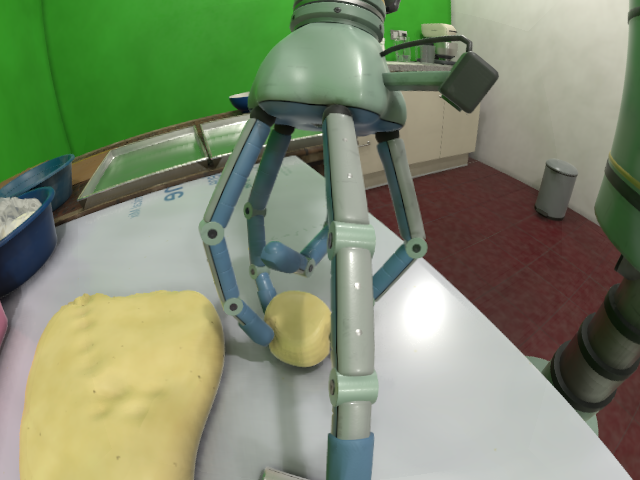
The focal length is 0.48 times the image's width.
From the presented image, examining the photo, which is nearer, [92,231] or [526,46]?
[92,231]

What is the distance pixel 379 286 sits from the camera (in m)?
0.191

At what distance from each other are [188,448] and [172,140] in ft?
2.916

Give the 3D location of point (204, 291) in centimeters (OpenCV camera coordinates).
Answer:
(-11.6, 5.2, 29.3)

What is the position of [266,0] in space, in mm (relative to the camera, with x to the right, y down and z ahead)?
(-357, -1596, 1602)

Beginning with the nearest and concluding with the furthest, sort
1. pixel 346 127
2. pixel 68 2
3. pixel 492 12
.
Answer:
pixel 346 127 < pixel 68 2 < pixel 492 12

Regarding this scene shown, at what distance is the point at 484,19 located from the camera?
1877mm

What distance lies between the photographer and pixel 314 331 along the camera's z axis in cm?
20.0

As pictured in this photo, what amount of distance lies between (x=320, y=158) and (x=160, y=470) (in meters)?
0.620

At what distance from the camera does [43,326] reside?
245 mm

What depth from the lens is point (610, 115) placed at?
1275mm

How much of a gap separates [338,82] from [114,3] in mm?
2153

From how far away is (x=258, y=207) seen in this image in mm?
231

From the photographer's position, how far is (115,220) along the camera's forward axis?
17.23 inches

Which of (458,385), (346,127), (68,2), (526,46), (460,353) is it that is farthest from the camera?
(526,46)

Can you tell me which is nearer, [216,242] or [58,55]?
[216,242]

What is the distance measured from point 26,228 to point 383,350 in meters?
0.476

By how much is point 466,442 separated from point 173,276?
316 mm

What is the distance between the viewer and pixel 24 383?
0.593ft

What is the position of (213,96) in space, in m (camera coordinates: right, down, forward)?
(-0.711, -0.958, 1.823)

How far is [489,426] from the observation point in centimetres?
16.1

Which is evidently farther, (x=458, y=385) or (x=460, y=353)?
(x=460, y=353)

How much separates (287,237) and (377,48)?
251mm
